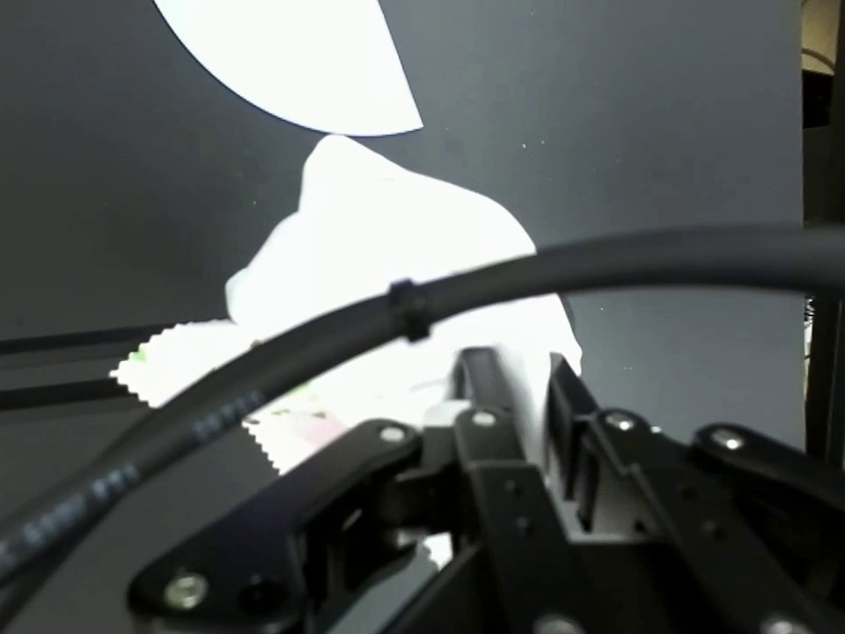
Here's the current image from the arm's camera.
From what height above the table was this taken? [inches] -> 15.8 in
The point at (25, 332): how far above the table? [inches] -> 0.0 in
